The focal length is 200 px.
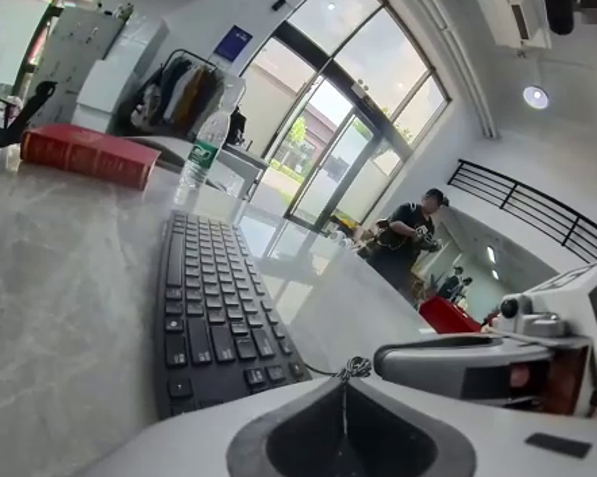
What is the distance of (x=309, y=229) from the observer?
426.3 centimetres

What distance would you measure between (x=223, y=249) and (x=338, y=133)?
3.874 meters

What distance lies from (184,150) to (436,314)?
2540 millimetres

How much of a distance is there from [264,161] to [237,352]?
3133 millimetres

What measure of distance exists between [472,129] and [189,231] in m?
6.503

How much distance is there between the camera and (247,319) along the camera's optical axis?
0.199 m

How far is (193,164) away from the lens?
49.2cm

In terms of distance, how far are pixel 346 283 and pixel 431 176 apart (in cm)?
511.8

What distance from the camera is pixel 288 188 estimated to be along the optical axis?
12.400 ft

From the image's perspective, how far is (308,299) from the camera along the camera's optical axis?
335 millimetres

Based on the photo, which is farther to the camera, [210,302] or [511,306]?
[210,302]

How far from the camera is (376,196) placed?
4.474m

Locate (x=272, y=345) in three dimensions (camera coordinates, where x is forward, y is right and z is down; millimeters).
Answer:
(181, -28, 101)

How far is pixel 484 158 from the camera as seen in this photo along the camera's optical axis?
3820mm

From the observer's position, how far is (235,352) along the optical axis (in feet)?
0.520

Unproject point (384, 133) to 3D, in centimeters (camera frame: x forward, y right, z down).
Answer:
(377.8, 161.4, -218.2)

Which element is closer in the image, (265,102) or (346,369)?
(346,369)

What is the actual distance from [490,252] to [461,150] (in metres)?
2.821

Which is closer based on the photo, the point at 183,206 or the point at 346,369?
the point at 346,369

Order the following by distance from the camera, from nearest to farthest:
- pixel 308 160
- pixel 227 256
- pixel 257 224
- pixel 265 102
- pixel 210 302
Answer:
pixel 210 302, pixel 227 256, pixel 257 224, pixel 265 102, pixel 308 160

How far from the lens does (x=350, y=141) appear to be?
3734 mm

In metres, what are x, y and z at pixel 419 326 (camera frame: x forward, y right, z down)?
(0.504, 0.359, 0.257)

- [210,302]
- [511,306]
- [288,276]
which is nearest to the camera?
[511,306]
